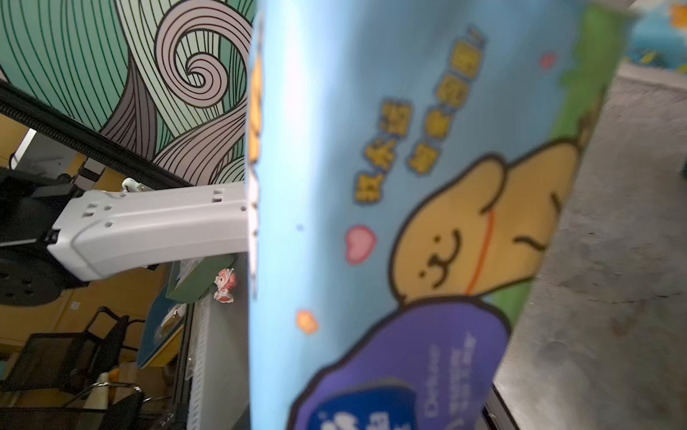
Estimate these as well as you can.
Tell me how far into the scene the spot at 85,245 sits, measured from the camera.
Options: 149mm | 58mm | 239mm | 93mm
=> 239mm
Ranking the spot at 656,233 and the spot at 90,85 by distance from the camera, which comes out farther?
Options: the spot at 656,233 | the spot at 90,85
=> the spot at 90,85
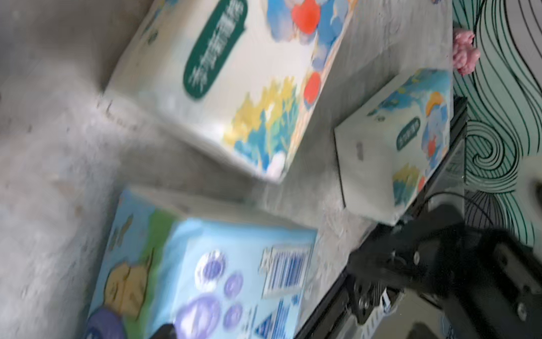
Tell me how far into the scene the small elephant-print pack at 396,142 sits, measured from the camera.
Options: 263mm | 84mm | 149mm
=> 263mm
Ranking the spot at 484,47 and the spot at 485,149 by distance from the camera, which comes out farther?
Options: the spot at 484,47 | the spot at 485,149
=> the spot at 485,149
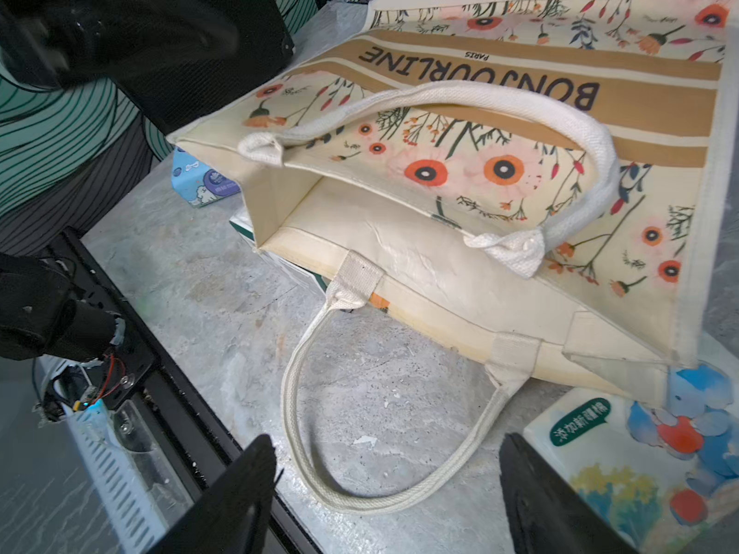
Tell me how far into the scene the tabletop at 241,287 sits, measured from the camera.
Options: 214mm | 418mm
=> 418mm
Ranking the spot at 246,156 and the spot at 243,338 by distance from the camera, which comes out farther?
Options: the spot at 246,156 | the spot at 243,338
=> the spot at 243,338
